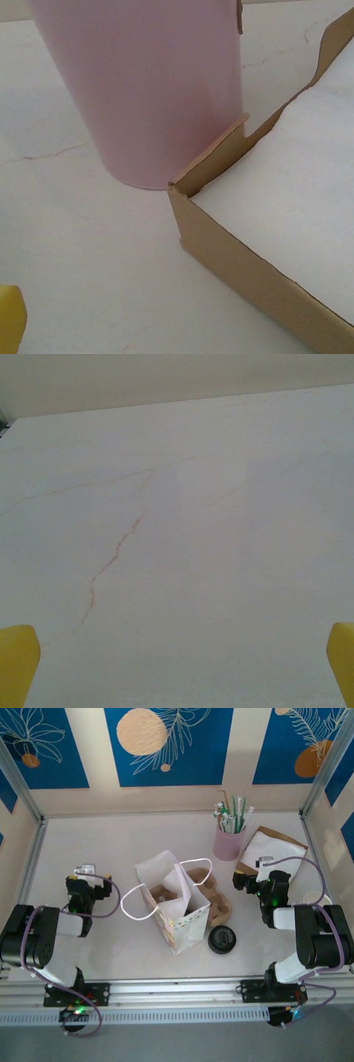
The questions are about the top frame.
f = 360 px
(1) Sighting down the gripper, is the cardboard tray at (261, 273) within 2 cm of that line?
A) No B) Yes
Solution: A
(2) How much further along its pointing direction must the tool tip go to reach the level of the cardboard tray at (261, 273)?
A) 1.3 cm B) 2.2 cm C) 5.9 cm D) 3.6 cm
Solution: D
